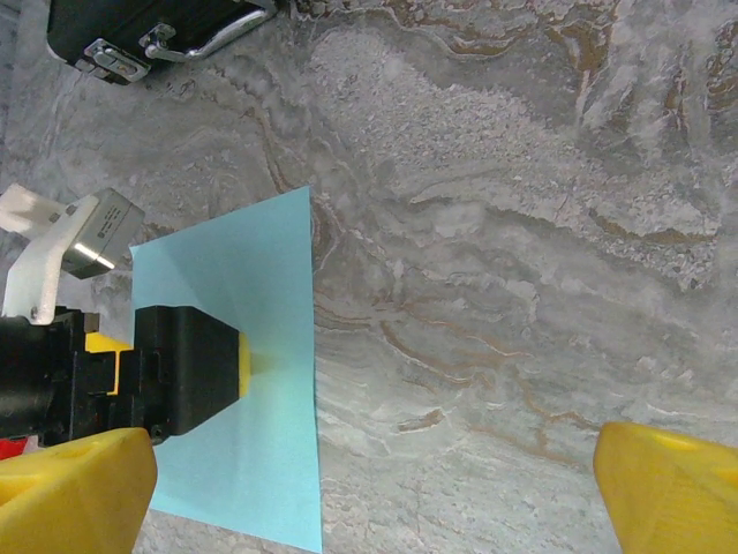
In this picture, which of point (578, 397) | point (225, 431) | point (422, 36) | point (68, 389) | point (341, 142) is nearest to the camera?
point (578, 397)

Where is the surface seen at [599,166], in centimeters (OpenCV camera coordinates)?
(8.8, -4.2, 17.1)

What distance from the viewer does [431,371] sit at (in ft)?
0.666

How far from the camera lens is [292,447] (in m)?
0.246

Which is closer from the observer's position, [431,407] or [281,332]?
[431,407]

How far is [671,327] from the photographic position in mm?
153

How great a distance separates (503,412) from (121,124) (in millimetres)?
412

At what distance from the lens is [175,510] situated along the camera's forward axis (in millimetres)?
300

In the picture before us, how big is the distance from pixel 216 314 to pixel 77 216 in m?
0.101

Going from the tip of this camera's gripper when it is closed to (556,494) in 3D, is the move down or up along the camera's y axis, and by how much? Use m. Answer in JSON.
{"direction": "down", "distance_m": 0.046}

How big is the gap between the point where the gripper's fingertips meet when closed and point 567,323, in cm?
11.0

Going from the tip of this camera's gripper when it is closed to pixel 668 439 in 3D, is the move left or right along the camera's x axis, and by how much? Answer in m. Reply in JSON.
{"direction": "right", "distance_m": 0.053}

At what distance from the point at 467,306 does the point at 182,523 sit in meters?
0.243

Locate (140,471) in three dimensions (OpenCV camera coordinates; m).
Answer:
(-0.046, 0.038, 0.088)

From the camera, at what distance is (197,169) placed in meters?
0.328

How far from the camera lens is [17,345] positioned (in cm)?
19.5

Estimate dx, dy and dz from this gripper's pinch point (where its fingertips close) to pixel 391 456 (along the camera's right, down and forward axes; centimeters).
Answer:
(0.9, 4.8, 11.6)

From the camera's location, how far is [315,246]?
0.252 m

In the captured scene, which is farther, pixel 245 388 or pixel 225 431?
pixel 225 431

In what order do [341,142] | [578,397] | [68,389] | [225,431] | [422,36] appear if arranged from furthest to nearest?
[225,431]
[341,142]
[422,36]
[68,389]
[578,397]

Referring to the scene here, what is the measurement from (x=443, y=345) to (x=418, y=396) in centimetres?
2.7

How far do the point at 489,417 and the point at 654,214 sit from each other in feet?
0.325

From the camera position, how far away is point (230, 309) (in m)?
0.289

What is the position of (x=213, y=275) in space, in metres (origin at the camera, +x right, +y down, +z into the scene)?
(-0.106, -0.002, 0.303)

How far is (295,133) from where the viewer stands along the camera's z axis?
27.2cm

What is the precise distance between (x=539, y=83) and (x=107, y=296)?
0.373 meters

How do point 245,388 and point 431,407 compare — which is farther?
point 245,388
